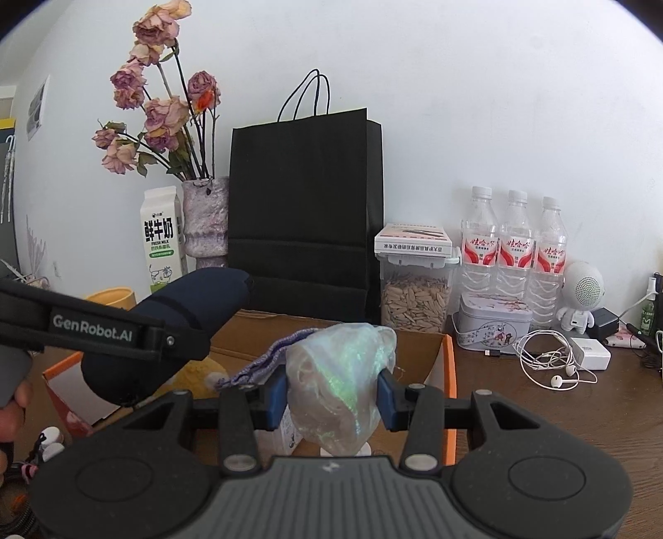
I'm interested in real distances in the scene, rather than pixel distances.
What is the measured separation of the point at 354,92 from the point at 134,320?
542mm

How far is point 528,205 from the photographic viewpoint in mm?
413

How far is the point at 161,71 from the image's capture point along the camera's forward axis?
394 mm

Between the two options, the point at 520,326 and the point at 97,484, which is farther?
the point at 520,326

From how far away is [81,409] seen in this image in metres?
0.212

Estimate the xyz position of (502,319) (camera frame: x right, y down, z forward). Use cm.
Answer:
(22.8, 2.6, 37.0)

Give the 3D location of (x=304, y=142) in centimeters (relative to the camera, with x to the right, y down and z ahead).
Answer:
(-4.2, -23.8, 42.3)

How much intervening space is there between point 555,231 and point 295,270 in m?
0.423

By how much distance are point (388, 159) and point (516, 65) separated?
0.312 m

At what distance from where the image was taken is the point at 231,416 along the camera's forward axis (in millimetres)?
73

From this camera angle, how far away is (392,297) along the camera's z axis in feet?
1.418

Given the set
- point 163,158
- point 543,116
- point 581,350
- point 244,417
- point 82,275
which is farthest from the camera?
point 82,275

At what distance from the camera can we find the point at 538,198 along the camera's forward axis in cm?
40.7

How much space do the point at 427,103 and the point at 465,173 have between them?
139 millimetres

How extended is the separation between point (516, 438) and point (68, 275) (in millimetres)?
1637

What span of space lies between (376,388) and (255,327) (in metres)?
0.248

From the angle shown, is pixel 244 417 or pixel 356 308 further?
pixel 356 308

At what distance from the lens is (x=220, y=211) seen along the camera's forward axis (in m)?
0.512

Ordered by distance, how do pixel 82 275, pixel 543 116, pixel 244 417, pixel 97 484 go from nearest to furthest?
pixel 97 484
pixel 244 417
pixel 543 116
pixel 82 275

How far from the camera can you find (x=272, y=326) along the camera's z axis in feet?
1.118

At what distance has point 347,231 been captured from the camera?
0.431 m

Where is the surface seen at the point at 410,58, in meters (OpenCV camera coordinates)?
(0.137, -0.424, 0.408)

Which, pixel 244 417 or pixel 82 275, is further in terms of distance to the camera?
pixel 82 275
